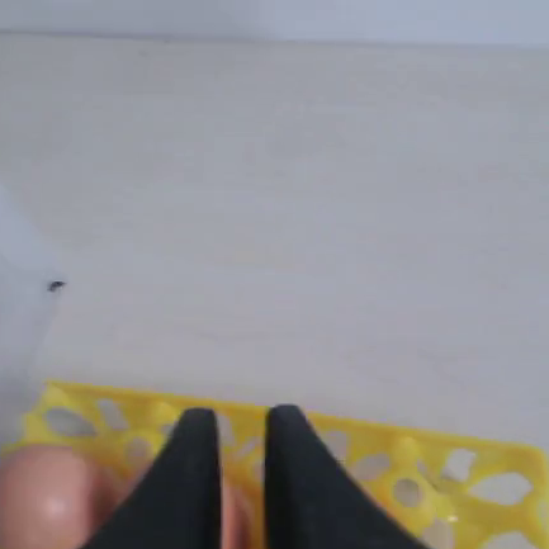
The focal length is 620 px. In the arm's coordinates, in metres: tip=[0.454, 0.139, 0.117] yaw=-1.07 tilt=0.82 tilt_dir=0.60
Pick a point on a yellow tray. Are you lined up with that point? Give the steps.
Yellow tray: at (476, 497)
Spot straight below the gripper: (260, 509)
Gap right in the image ≈ 0.075 m
Gap up in the image ≈ 0.007 m
Image right, in the arm's axes = (cos(yaw), sin(yaw)) = (cos(-1.07), sin(-1.07)) = (0.480, -0.877)
Image up, in the arm's axes = (-sin(yaw), cos(yaw)) = (0.877, 0.480)
Move = gap right * image right + gap up * image up = 0.075 * (0.480, -0.877) + 0.007 * (0.877, 0.480) = (0.042, -0.062) m
New position = tip + move = (0.454, 0.139) + (0.042, -0.062) = (0.496, 0.077) m
Distance to move = sqrt(0.042^2 + (-0.062)^2) = 0.075 m
Lined up (within 0.02 m)? 0.075 >= 0.02, so no
